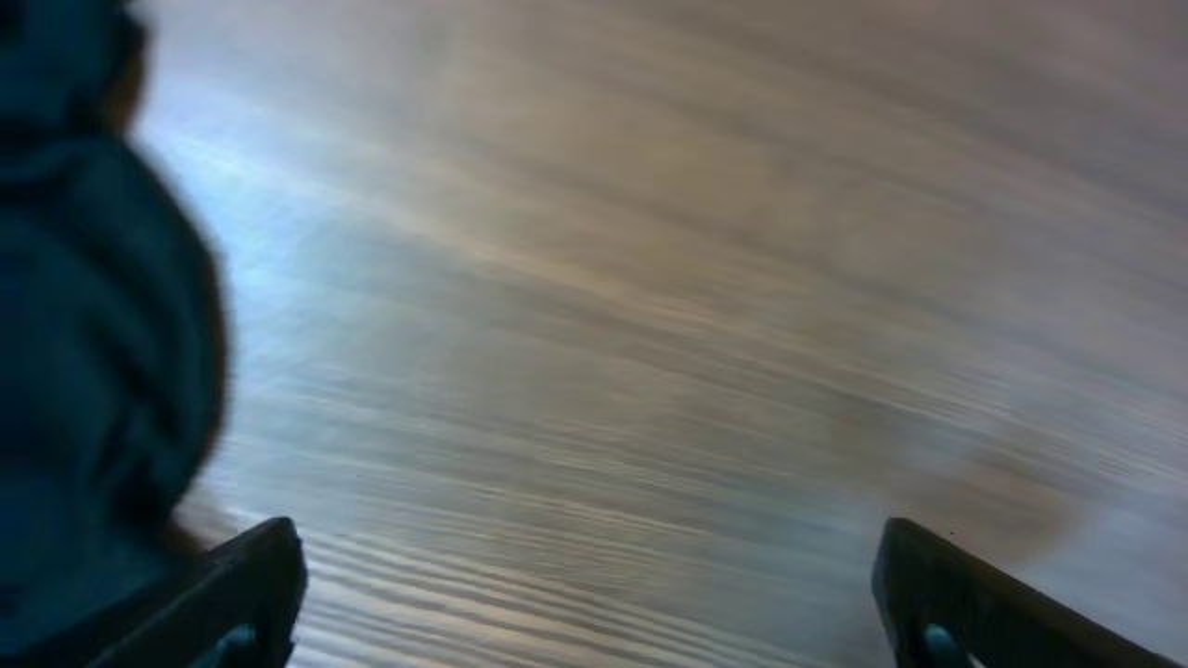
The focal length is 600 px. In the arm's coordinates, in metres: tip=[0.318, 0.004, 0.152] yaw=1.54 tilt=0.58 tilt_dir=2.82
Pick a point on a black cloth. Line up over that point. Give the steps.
Black cloth: pixel (108, 290)
Where the gripper would land: (520, 452)
Error right in the image ≈ -0.154 m
Error up in the image ≈ 0.060 m
Image right, in the arm's axes = (cos(yaw), sin(yaw)) = (cos(1.54), sin(1.54)) = (0.031, 1.000)
Image up, in the arm's axes = (-sin(yaw), cos(yaw)) = (-1.000, 0.031)
Move = error right × image right + error up × image up = -0.154 × (0.031, 1.000) + 0.060 × (-1.000, 0.031) = (-0.065, -0.152) m
Target = tip + move = (0.318, 0.004) + (-0.065, -0.152) = (0.253, -0.148) m
Distance to move = √((-0.065)² + (-0.152)²) = 0.165 m
Lined up before moving (within 0.02 m)? 0.165 ≥ 0.02, so no
